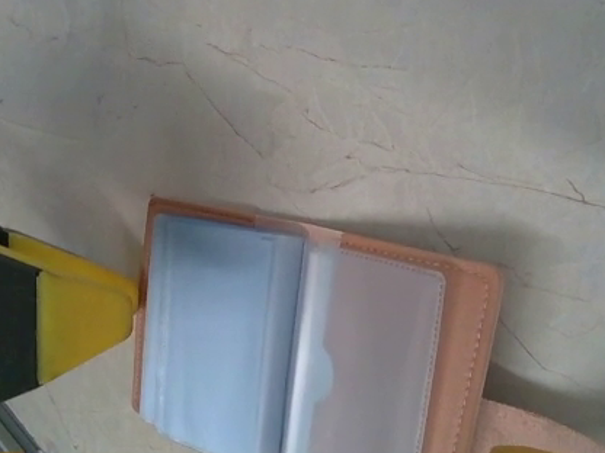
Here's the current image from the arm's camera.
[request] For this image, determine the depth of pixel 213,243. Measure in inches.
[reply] 8.9 inches.
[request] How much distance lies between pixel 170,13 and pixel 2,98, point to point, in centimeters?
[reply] 13.7 centimeters.
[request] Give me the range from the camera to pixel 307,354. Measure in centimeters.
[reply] 20.8 centimeters.
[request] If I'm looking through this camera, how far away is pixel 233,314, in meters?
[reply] 0.221 meters.
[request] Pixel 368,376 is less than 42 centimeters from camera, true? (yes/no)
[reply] Yes.
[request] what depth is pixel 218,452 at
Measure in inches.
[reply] 8.9 inches.
